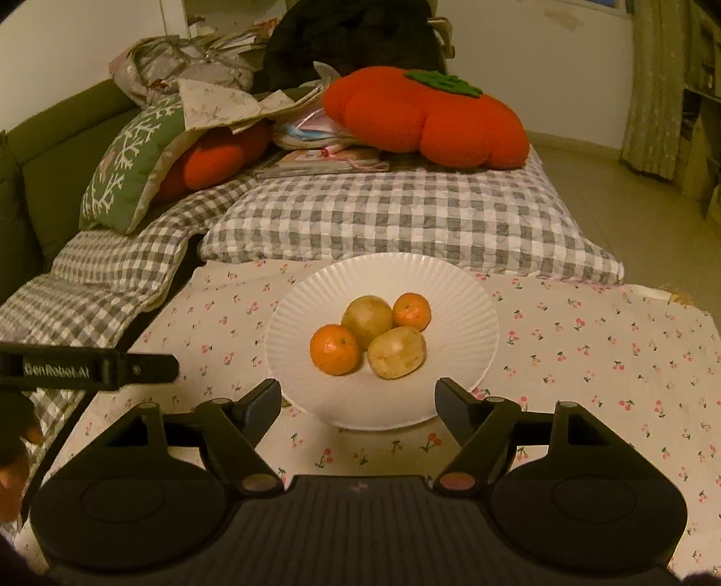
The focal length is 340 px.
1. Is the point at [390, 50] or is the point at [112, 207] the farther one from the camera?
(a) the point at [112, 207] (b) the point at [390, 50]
(b) the point at [390, 50]
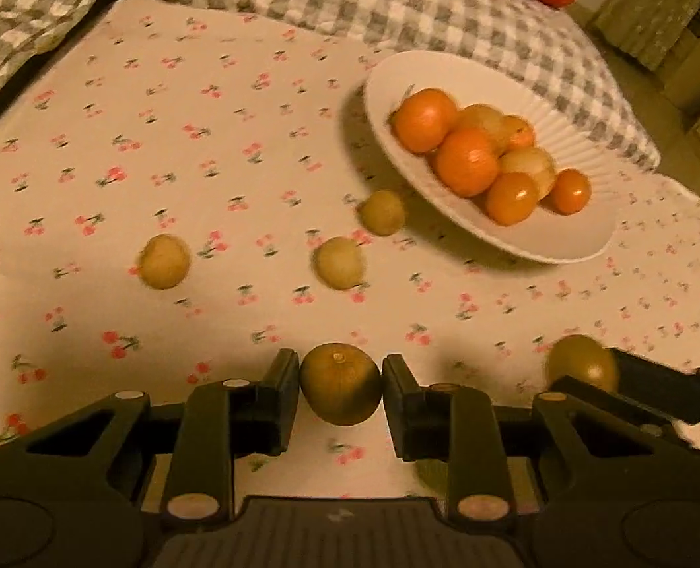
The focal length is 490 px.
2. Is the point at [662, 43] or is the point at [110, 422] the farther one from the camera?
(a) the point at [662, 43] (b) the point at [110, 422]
(a) the point at [662, 43]
